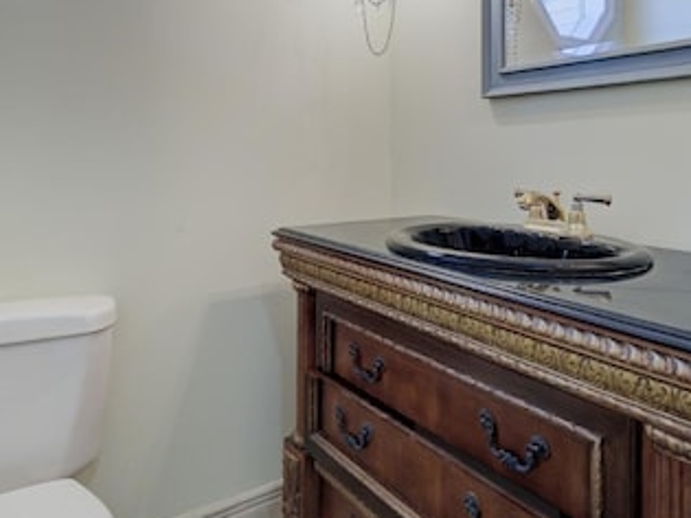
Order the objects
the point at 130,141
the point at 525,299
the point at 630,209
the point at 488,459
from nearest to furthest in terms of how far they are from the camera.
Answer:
the point at 525,299, the point at 488,459, the point at 630,209, the point at 130,141

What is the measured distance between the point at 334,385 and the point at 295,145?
0.85 meters

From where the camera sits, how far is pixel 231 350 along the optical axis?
6.38ft

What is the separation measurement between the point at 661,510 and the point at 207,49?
1.62 m

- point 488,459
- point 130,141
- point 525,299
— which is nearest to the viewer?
point 525,299

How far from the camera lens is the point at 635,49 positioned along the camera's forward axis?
1258 millimetres

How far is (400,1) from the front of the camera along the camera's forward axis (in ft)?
6.57

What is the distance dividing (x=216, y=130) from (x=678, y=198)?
4.28 feet

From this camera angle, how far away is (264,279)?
197 cm

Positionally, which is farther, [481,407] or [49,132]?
[49,132]

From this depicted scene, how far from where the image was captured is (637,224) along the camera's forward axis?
1340 millimetres

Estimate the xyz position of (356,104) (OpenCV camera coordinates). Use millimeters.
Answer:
(45, -569, 2051)

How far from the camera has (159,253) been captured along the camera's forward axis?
178 cm

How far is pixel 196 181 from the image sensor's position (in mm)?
1804

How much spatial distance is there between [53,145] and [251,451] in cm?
113

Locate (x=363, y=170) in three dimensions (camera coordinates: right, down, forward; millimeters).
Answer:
(71, -335, 2098)

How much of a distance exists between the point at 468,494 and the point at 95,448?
3.32ft

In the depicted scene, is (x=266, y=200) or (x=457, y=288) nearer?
(x=457, y=288)

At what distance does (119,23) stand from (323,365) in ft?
3.63

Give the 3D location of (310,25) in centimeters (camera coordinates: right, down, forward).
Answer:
(-12, -81, 192)

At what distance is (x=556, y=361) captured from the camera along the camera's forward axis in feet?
2.79

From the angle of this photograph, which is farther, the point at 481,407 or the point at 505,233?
the point at 505,233

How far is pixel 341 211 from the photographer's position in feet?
6.81
